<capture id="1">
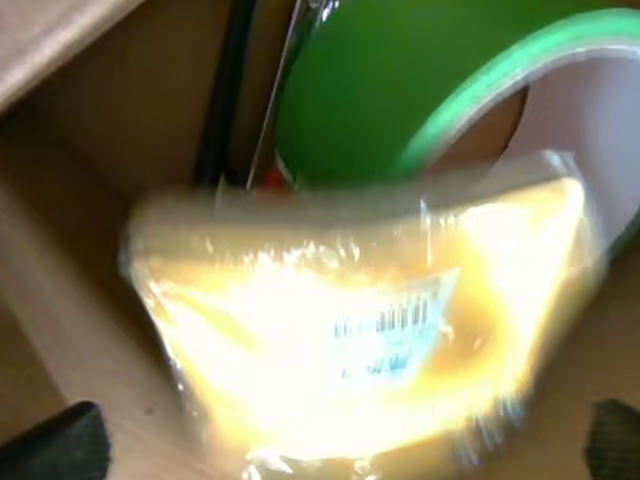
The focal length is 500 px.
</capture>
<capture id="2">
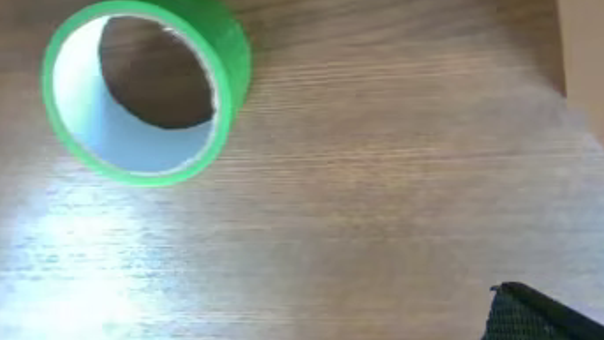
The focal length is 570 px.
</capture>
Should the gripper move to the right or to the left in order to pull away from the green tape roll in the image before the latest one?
left
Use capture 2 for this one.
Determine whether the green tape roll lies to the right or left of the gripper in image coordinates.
left
